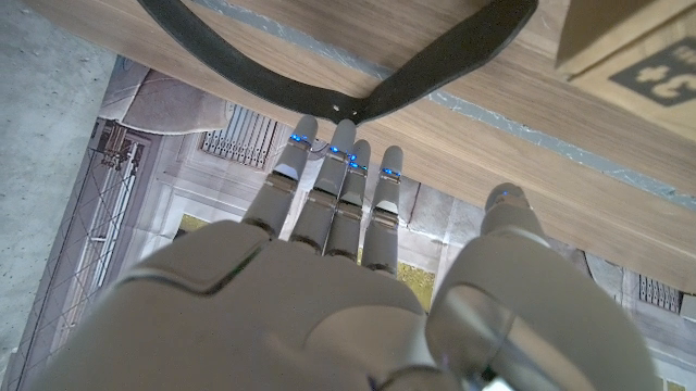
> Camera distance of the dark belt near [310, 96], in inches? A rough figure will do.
11
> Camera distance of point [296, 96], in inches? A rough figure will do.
11
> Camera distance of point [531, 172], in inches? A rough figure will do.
11
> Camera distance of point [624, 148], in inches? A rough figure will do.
7
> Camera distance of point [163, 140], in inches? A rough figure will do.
19
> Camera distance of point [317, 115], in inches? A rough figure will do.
11
